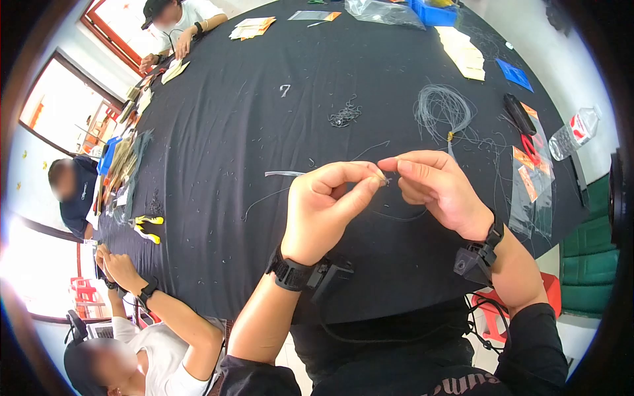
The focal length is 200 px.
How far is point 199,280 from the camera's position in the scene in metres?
0.32

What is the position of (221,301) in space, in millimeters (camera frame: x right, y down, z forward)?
(-171, 185, 300)

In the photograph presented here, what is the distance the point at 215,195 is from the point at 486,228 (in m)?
0.43

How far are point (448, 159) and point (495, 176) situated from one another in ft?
0.59

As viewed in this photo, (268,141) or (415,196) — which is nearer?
(415,196)

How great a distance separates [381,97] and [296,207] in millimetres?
285

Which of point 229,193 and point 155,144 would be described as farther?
point 155,144

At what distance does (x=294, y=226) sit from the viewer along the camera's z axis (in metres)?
0.20

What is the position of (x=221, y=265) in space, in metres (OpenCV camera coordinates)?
(-0.168, 0.119, 0.316)

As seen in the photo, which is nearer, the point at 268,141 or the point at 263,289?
the point at 263,289

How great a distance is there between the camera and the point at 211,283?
1.020 feet

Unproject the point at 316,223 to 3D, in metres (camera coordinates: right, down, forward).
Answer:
(0.000, 0.023, 0.191)

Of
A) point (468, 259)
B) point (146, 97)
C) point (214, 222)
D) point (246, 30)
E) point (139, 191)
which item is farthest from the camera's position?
point (146, 97)

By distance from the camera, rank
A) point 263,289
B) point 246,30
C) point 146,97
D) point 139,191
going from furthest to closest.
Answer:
point 146,97, point 246,30, point 139,191, point 263,289

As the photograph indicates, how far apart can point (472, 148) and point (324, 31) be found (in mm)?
484

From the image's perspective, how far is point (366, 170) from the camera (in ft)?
0.63

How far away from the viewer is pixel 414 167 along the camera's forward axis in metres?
0.18

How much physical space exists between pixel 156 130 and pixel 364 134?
63.8cm

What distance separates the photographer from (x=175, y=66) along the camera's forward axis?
0.56 metres

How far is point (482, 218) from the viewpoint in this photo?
17.2cm

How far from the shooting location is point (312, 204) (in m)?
0.19

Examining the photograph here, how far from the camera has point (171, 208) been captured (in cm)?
37.5

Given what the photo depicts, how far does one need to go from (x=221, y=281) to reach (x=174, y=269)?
0.14 metres
